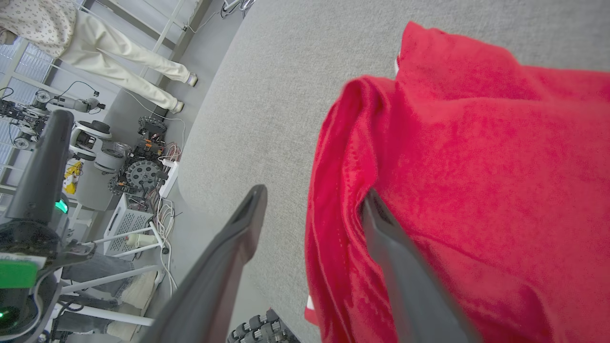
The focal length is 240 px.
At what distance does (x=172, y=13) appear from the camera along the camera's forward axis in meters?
2.330

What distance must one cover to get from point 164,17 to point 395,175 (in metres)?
3.058

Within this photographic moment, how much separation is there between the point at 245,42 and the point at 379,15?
0.302 metres

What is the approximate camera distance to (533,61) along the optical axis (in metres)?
0.117

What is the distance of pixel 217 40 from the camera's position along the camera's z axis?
203.6cm

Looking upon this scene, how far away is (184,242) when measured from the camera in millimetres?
1452

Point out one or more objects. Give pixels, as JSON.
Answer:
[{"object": "garment", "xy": [476, 143]}]

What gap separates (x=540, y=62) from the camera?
0.115 metres

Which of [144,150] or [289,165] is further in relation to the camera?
[144,150]

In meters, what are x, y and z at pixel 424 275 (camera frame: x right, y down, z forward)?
(0.033, 0.029, 0.063)

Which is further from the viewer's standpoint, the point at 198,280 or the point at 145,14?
the point at 145,14

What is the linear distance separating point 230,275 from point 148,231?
2.026m

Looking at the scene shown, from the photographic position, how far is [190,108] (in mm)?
1949

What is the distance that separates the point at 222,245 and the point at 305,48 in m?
0.259

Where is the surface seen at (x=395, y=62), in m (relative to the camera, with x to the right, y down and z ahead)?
(0.070, -0.082, 0.177)

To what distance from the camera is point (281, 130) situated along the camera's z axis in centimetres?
25.9

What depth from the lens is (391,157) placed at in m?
0.120

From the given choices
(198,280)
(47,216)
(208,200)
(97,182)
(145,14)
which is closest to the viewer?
(198,280)
